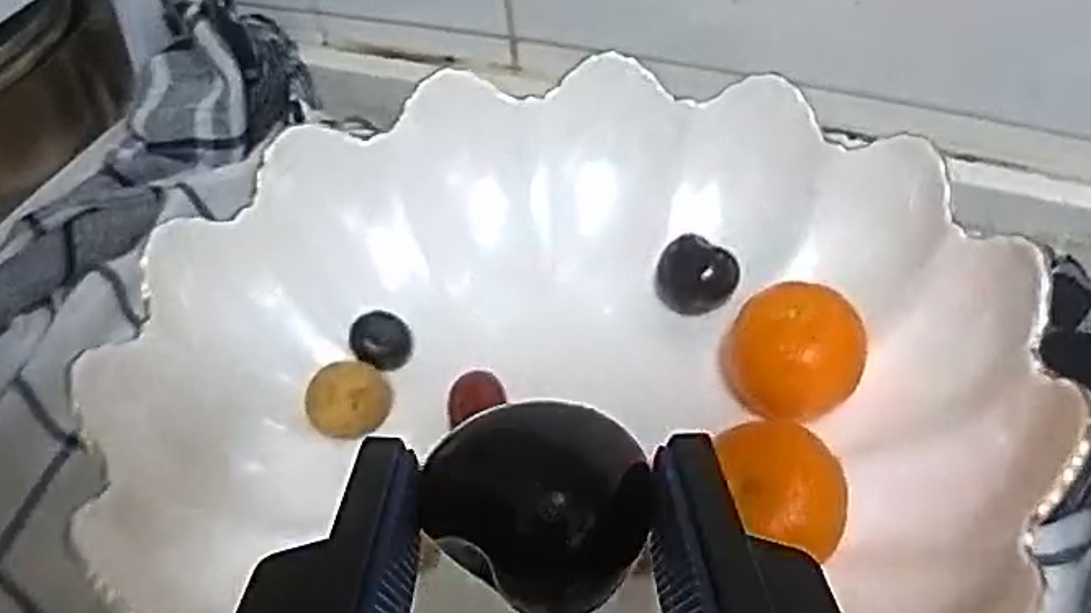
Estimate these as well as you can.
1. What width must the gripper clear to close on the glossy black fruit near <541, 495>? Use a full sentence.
Edge to edge, the glossy black fruit near <541, 495> spans 0.027 m.
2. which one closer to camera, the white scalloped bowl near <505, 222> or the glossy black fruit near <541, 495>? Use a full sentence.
Comparing the white scalloped bowl near <505, 222> with the glossy black fruit near <541, 495>, the nearer to the camera is the glossy black fruit.
